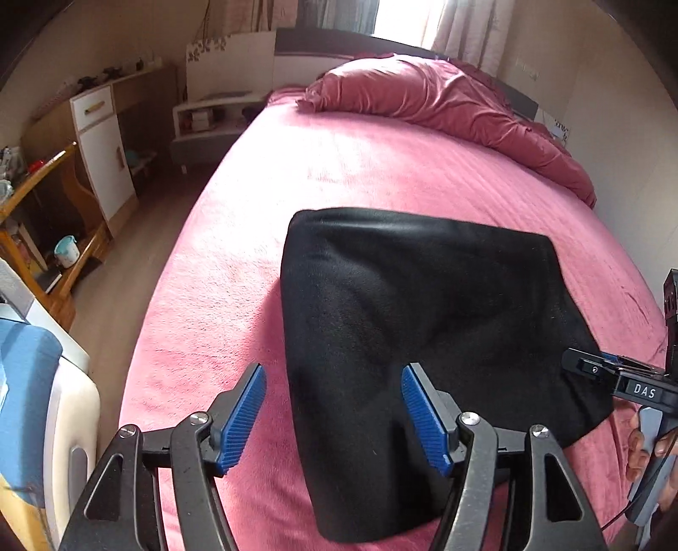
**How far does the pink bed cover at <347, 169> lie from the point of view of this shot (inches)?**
17.0 in

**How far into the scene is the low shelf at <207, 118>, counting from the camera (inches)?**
42.9 in

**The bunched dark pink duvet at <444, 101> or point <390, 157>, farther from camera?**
The bunched dark pink duvet at <444, 101>

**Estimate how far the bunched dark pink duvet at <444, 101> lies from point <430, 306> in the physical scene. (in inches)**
38.6 in

